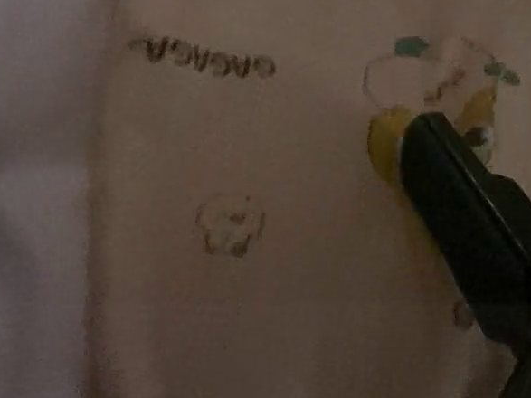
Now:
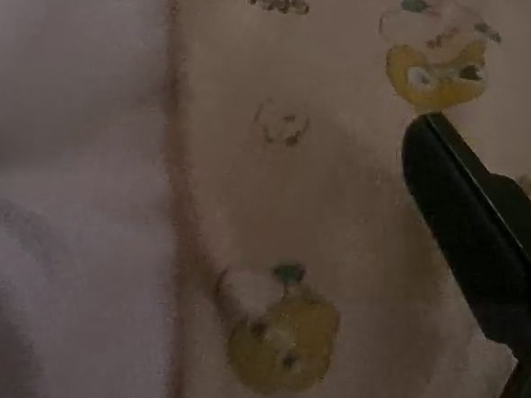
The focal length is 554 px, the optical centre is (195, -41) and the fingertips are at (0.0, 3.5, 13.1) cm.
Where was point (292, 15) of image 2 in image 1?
[254, 78]
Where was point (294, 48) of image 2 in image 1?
[255, 120]
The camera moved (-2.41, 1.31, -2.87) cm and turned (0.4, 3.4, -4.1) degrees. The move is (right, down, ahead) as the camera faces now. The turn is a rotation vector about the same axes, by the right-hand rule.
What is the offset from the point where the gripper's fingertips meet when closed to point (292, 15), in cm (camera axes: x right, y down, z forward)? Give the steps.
Same point in image 1: (254, 78)
Lens distortion: small
With the camera's turn undone = (254, 78) rotated by (-0.4, -3.4, 4.1) degrees = (212, 84)
Parallax in x = 212 − 292 = -80 px
Pixels from centre = 212 − 195 = 17 px
Depth = (focal length × move right − pixels from centre × move ahead) ÷ parallax = (554 × (-2.41) − 17 × (-2.87)) ÷ (-80) = (-1335.14 − (-48.79)) ÷ (-80) = -1286.35 ÷ (-80) = 16.1 cm
Right of the camera = (x − centre x) × depth ÷ focal length = (292 − 195) × 16.1 ÷ 554 = 2.8 cm
Down from the camera = (y − centre y) × depth ÷ focal length = (15 − (-41)) × 16.1 ÷ 554 = 1.6 cm
From the fingertips = (right, down, depth) − fingertips = (2.8, 1.6, 16.1) − (0.0, 3.5, 13.1) = (2.8, -1.9, 3.0) cm
Would the fingertips close on that exact spot? no
